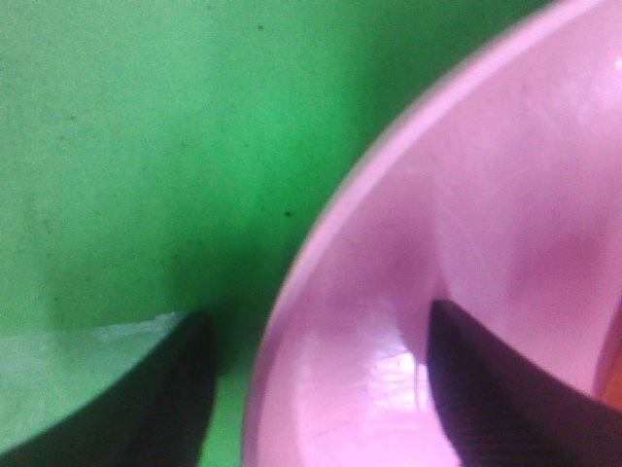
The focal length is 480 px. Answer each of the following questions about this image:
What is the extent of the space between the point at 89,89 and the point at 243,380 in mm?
76

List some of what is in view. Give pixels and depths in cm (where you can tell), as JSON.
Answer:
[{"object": "burger", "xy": [614, 370]}, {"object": "pink plate", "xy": [466, 195], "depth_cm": 11.0}]

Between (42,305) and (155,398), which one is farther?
(42,305)

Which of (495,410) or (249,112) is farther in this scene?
(249,112)

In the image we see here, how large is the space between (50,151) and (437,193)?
0.08m

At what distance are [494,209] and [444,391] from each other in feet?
0.14

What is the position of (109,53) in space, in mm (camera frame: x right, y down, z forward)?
(-41, -33, 99)

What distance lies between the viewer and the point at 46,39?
9.7cm

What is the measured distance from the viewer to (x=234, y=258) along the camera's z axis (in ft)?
0.37

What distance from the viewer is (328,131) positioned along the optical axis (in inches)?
4.21

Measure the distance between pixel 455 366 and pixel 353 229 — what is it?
3.6cm

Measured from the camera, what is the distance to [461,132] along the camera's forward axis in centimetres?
10.5

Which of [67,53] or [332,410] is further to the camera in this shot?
[332,410]

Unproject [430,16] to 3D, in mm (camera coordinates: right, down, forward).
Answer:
(25, -42, 102)

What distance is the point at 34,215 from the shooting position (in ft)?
0.35

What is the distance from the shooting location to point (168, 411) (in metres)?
0.09

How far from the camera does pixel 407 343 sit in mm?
120

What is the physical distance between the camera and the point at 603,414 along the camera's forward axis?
0.07 meters
